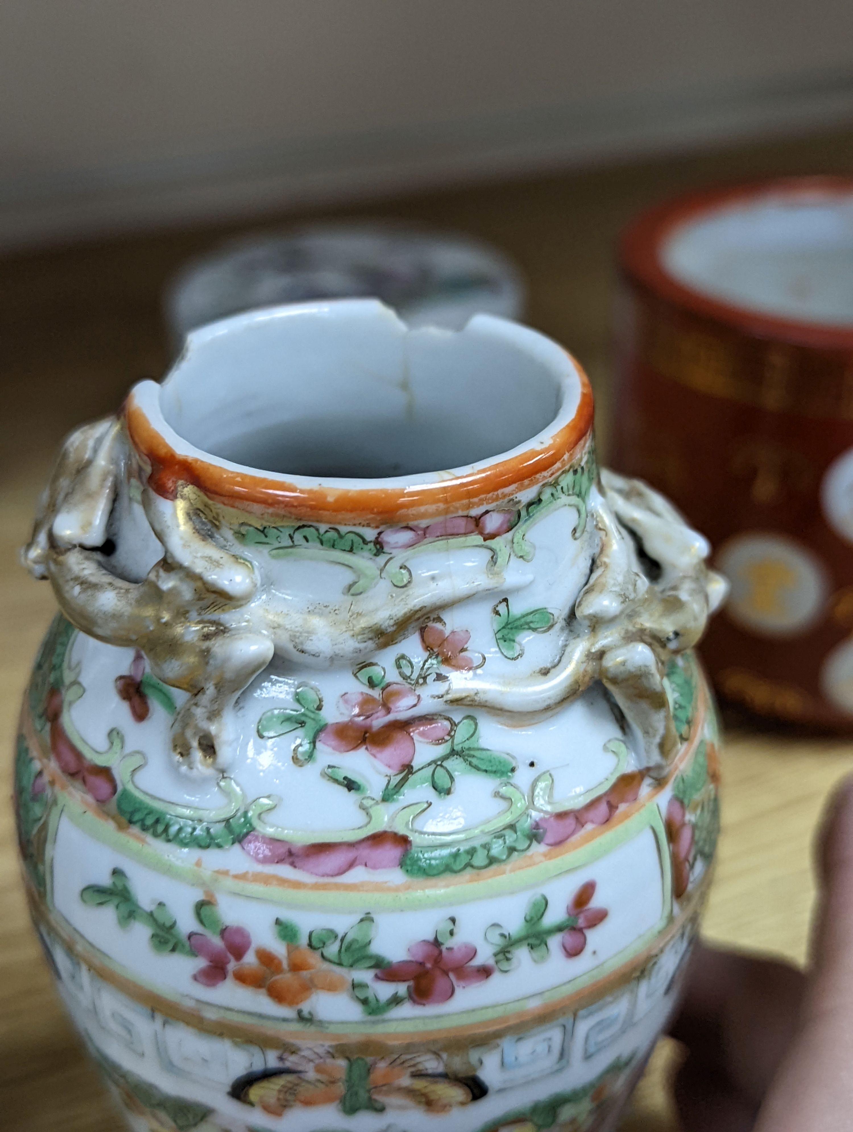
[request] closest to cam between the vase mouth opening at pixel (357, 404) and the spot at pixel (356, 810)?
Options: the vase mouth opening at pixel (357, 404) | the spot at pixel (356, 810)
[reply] the spot at pixel (356, 810)
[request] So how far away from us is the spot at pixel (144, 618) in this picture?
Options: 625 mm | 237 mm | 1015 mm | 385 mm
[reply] 237 mm
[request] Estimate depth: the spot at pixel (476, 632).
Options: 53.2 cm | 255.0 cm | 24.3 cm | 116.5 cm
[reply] 24.3 cm
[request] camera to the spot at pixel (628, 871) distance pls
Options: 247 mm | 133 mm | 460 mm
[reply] 247 mm
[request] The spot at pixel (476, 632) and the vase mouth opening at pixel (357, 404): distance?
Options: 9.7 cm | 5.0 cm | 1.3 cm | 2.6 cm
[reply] 5.0 cm
